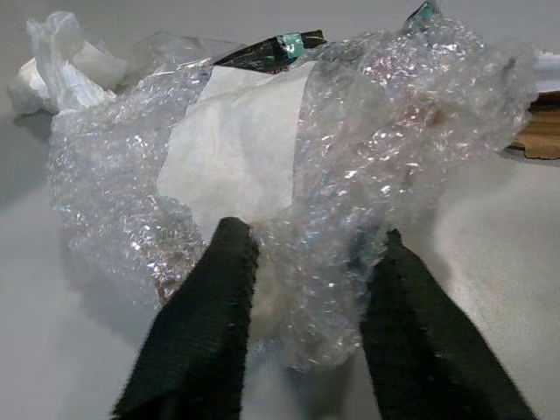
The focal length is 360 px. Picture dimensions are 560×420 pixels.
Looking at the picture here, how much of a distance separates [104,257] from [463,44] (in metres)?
0.138

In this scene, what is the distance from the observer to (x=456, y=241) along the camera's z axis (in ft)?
0.377

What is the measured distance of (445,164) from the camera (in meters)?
0.099

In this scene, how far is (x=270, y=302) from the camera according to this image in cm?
9.6

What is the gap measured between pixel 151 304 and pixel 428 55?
0.382 feet

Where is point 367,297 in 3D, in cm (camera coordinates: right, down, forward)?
(2.0, 2.1, 8.1)

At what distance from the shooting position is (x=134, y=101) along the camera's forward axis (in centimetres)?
15.5

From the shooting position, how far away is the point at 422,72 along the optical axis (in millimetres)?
94

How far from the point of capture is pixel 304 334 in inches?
3.55

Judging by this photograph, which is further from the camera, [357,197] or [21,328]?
[21,328]

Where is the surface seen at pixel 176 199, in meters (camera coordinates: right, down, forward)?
(-0.036, -0.002, 0.124)

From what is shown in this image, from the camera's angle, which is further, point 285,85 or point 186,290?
point 285,85

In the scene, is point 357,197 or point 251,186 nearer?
point 357,197

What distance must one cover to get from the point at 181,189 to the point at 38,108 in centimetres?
15.9

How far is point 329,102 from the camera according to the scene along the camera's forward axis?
101 millimetres

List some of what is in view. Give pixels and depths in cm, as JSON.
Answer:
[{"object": "dark snack wrapper", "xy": [272, 51], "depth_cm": 17.3}]

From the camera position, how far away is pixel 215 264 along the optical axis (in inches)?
2.90

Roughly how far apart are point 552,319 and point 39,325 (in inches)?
6.48
